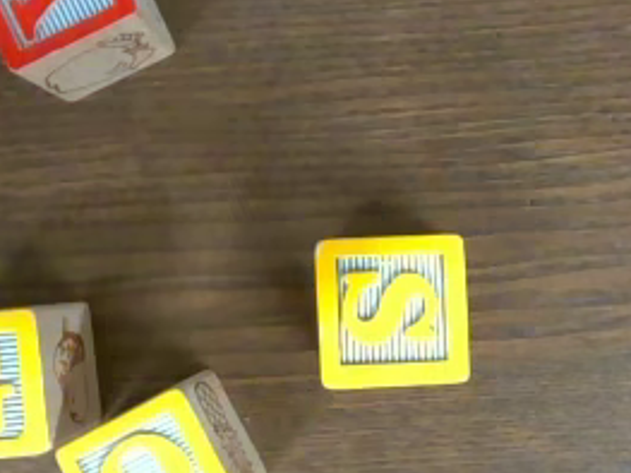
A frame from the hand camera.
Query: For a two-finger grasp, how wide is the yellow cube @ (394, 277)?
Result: Just about 3.0 cm.
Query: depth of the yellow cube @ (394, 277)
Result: Looks like 16.1 cm.
